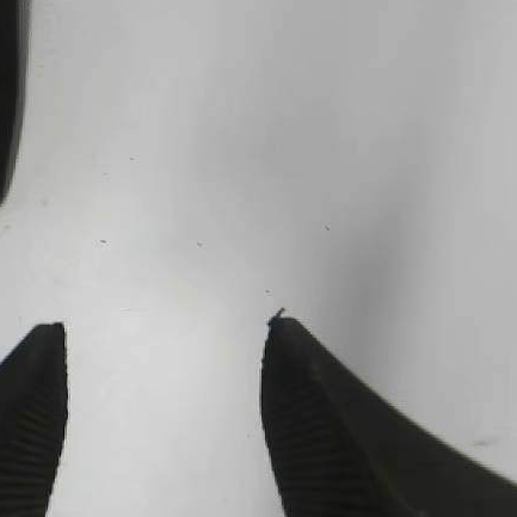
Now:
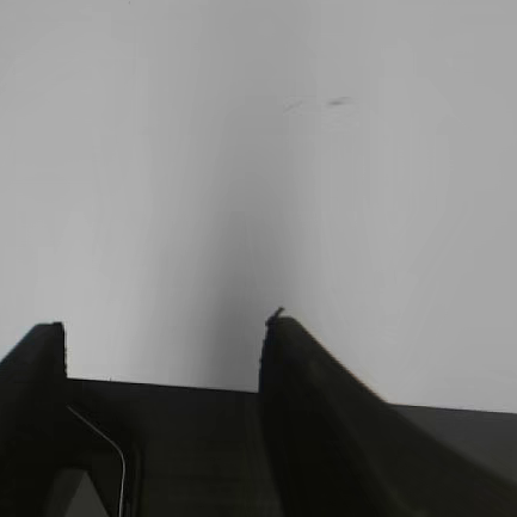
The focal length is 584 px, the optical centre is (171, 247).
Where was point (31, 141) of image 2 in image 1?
[133, 428]
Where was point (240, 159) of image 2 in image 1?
hidden
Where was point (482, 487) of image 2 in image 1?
on the gripper
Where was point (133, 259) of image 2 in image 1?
out of view
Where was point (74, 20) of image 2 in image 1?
[191, 306]
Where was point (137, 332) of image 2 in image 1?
out of view
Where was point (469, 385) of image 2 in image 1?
out of view
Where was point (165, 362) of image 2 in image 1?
out of view
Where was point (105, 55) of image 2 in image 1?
[220, 348]
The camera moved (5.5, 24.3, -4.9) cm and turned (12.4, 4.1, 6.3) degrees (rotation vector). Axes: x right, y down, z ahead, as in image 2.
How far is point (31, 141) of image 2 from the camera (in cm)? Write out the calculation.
Same point in image 1: (133, 428)
Lens distortion: small
Without the rotation = (133, 428) rotated by (-12.4, -4.1, -6.3) degrees = (115, 587)
Shift in y = 587 - 141 = 446 px
Pixels from centre = 587 - 247 = 340 px
Depth = (focal length * move down - pixels from centre * move ahead) / shift = (584 * 24.3 - 340 * (-4.9)) / 446 = (14191.2 - (-1666)) / 446 = 15857.2 / 446 = 35.6 cm
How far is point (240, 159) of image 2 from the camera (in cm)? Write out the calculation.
Same point in image 1: hidden, so can't triangulate
Estimated depth: about 35.3 cm
